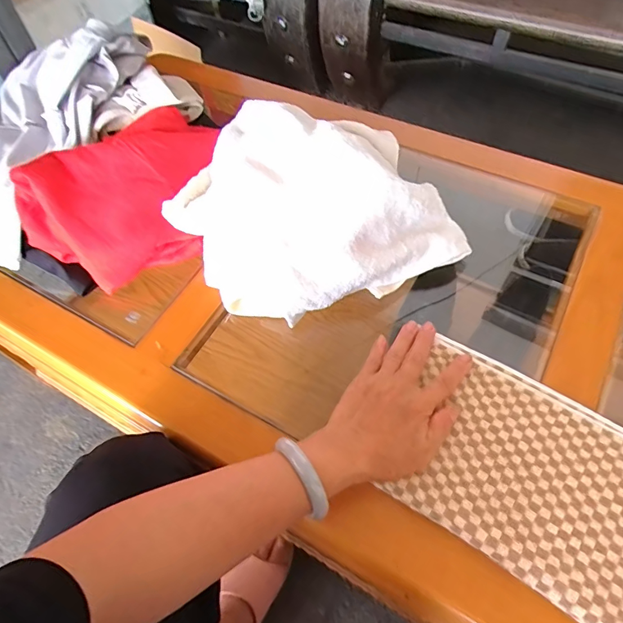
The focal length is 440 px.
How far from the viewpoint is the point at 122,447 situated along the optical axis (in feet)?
1.323

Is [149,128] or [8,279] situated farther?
[8,279]

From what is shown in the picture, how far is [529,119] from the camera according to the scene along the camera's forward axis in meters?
1.375

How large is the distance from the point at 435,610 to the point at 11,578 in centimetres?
32.1

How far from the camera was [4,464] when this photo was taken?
819 mm

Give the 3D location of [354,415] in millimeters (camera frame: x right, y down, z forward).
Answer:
(39, 94, 398)

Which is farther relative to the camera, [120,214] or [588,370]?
[120,214]

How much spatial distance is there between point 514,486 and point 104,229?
0.493 metres

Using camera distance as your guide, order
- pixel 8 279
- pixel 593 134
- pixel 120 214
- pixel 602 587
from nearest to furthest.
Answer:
pixel 602 587, pixel 120 214, pixel 8 279, pixel 593 134

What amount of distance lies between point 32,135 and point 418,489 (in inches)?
25.57

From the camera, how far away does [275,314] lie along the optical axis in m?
0.497

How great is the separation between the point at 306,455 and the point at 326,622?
1.537 feet

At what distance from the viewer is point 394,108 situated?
135.2 centimetres

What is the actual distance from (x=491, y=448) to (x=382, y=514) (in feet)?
0.374

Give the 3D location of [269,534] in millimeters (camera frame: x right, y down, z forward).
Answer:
(-31, 163, 322)

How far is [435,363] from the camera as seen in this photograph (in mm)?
447

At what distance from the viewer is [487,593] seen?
0.366 metres

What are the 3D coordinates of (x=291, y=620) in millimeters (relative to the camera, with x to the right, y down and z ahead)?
(-31, 467, 666)

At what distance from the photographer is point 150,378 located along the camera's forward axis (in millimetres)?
487

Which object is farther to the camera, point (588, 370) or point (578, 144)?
point (578, 144)

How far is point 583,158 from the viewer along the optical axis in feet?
4.199

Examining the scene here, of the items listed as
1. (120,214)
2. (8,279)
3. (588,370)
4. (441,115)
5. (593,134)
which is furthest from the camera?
(441,115)

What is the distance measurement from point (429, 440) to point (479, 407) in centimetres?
7.1
